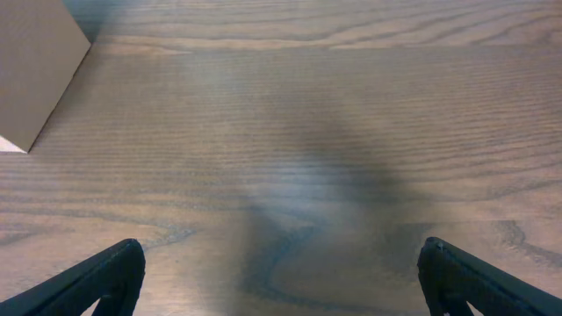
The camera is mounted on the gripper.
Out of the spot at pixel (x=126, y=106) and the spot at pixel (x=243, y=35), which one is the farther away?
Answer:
spot at pixel (x=243, y=35)
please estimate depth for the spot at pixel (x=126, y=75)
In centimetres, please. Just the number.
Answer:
26.8
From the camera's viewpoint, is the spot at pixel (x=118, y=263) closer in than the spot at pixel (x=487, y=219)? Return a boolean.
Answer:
True
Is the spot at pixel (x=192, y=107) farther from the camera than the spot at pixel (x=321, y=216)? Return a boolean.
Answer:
True
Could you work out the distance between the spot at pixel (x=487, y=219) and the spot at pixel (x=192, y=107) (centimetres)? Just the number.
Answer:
23.9
